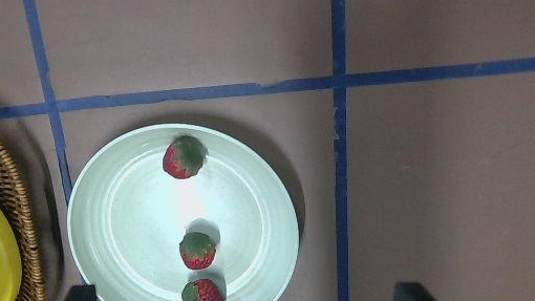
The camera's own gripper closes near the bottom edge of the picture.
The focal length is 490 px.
Which side of the fingers is the plate at pixel (131, 212) on, and how far over? Use centimetres.
left by 8.6 cm
Looking down the gripper's axis, how far ahead of the tips is the plate at pixel (131, 212)? Use centimetres.
27.0 cm
